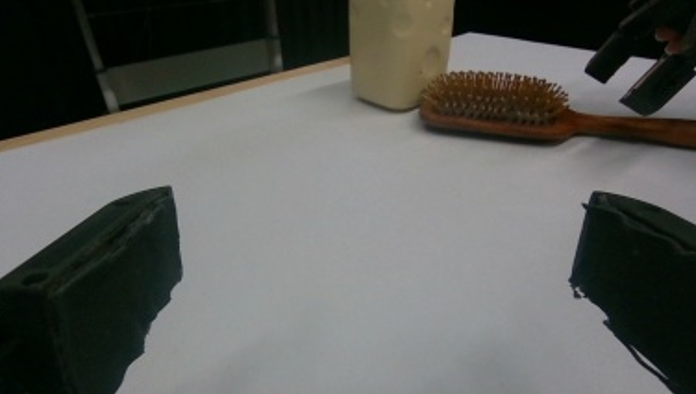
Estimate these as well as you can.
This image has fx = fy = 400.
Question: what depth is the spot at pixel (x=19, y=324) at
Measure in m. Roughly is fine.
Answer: Around 0.06 metres.

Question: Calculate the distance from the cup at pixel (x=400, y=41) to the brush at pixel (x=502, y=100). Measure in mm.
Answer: My estimate is 106 millimetres.

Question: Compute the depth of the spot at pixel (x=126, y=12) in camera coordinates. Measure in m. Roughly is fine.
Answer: Estimated at 1.56 metres.

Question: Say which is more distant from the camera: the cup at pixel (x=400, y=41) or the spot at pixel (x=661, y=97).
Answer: Farther: the cup at pixel (x=400, y=41)

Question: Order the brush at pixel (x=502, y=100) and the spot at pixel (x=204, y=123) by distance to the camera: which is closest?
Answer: The brush at pixel (x=502, y=100) is closer to the camera.

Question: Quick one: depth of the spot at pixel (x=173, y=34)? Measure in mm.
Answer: About 1731 millimetres from the camera.

